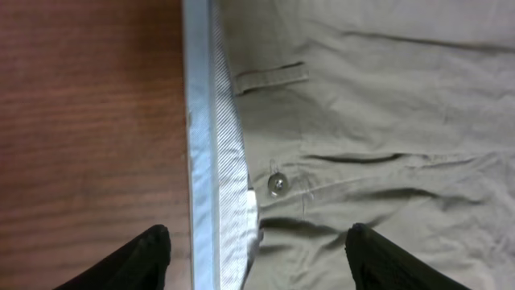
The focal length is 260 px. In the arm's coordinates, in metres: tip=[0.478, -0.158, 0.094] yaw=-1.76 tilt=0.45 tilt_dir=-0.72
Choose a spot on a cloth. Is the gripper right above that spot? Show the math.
Cloth: at (374, 84)
Where the gripper would land: (225, 182)
Offset right in the image ≈ 0.120 m
Offset up in the image ≈ 0.077 m
Image right, in the arm's axes = (cos(yaw), sin(yaw)) = (cos(-1.76), sin(-1.76)) = (-0.188, -0.982)
Image up, in the arm's axes = (-sin(yaw), cos(yaw)) = (0.982, -0.188)
Move = offset right × image right + offset up × image up = 0.120 × (-0.188, -0.982) + 0.077 × (0.982, -0.188) = (0.053, -0.132) m
New position = tip + move = (0.478, -0.158) + (0.053, -0.132) = (0.531, -0.290) m
Length of the move = √(0.053² + (-0.132)²) = 0.142 m
Lined up (within 0.02 m)? 0.142 ≥ 0.02, so no
